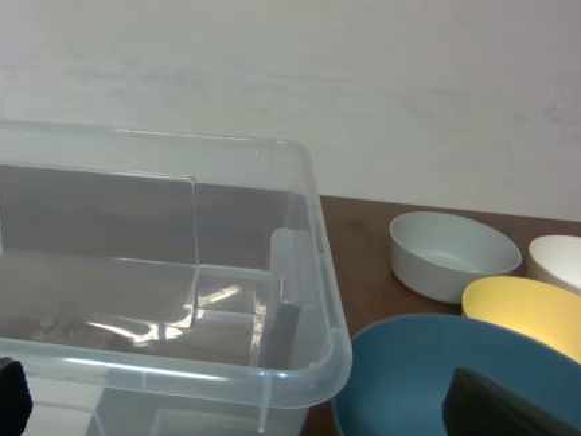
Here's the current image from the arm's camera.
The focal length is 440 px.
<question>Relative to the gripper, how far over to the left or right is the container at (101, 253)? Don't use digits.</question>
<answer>Left: fourteen centimetres.</answer>
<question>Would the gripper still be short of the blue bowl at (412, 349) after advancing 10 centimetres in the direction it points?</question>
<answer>Yes.</answer>
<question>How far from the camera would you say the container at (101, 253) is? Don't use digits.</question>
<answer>Forty-five centimetres.</answer>
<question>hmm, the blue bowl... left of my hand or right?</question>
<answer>Right.</answer>
